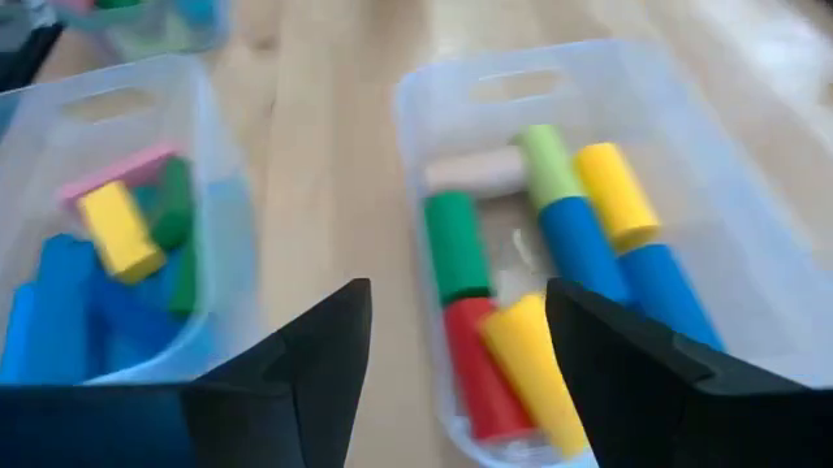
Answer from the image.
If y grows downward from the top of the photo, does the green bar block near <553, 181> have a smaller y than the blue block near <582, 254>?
yes
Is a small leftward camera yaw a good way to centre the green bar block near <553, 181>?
no
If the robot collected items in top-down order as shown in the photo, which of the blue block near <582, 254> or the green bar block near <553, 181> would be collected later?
the blue block
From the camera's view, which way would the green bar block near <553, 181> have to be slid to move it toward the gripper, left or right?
left
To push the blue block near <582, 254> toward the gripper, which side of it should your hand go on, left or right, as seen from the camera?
right
